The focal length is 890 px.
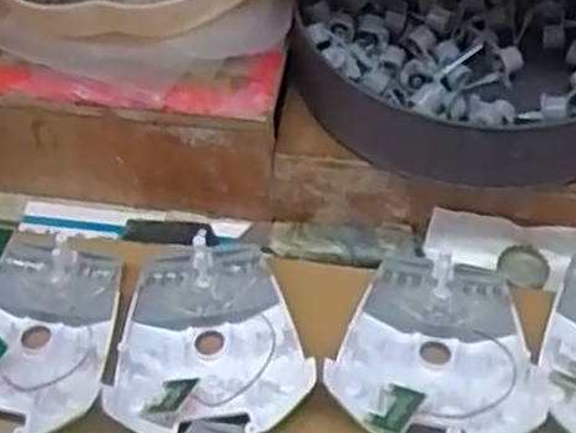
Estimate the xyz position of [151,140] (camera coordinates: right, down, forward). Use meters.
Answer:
(-0.077, -0.043, 0.500)

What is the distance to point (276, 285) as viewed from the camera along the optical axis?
19.37 inches

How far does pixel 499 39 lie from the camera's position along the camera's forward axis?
521mm

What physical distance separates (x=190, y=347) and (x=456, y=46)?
226mm

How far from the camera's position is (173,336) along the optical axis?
0.48 metres

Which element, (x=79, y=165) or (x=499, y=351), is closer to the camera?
(x=499, y=351)

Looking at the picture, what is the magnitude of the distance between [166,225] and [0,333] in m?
0.12

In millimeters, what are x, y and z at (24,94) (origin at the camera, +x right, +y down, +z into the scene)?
(-146, -67, 485)

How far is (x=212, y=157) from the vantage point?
50.5cm

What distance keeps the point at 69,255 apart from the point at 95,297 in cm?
2.8

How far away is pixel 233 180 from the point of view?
0.52 m

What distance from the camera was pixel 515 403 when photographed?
1.432 feet

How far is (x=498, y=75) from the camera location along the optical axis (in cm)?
50.7

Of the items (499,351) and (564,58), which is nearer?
(499,351)

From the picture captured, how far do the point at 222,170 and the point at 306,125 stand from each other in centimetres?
5.5

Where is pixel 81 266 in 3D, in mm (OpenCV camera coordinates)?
(-116, 27, 503)

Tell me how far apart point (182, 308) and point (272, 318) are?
0.05 meters

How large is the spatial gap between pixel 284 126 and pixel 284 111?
1.1 cm

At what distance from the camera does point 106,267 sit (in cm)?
50.6

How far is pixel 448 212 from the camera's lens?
0.52 meters
